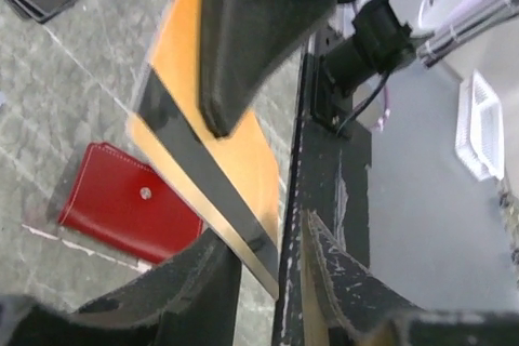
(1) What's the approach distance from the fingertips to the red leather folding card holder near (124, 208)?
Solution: 11.3 centimetres.
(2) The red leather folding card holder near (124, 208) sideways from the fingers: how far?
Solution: Left by 11.8 centimetres.
